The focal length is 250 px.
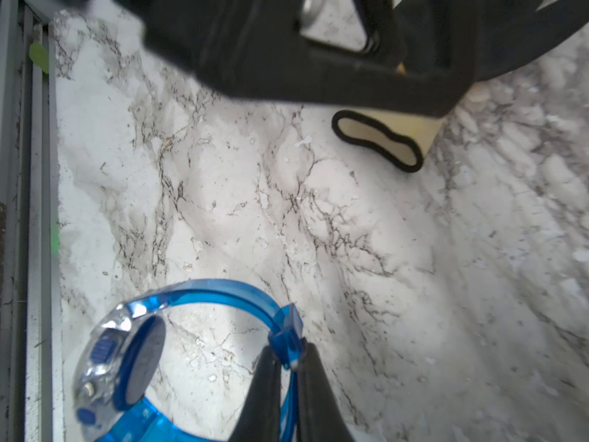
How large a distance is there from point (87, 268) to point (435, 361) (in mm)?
241

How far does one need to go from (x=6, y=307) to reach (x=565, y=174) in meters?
0.42

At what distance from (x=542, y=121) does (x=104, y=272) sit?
347 millimetres

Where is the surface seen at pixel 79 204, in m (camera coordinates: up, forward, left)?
(0.012, 0.191, 0.175)

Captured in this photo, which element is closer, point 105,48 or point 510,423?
point 510,423

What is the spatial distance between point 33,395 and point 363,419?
22.2 cm

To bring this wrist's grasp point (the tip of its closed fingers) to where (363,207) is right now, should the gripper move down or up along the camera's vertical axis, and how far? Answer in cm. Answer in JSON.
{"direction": "up", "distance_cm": 5.9}

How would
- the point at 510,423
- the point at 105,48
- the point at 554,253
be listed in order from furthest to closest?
the point at 105,48 → the point at 554,253 → the point at 510,423

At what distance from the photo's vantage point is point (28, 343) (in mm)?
174

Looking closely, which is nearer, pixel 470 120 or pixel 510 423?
pixel 510 423

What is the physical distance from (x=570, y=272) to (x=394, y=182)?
116 mm

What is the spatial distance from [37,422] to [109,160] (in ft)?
0.60

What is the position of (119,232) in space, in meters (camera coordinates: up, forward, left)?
(-0.008, 0.183, 0.135)

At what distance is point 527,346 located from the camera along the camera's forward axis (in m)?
0.15

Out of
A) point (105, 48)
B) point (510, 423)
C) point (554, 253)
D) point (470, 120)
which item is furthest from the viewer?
point (105, 48)

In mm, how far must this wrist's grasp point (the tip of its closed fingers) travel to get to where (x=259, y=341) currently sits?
67

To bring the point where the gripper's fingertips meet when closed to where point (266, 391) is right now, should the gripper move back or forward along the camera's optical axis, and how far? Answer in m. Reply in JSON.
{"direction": "back", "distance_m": 0.024}

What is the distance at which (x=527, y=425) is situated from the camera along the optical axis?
0.461ft

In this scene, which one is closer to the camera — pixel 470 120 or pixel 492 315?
pixel 492 315

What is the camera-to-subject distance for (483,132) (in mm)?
200

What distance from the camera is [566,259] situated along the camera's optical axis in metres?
0.17

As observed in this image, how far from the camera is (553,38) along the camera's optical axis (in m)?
0.20

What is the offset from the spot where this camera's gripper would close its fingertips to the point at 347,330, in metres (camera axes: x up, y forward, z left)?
(-0.014, 0.062, -0.038)

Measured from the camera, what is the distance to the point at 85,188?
0.643 feet

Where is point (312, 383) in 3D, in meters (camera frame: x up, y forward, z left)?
(-0.040, 0.066, -0.005)

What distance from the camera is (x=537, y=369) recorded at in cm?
14.9

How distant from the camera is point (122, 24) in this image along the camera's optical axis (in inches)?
10.07
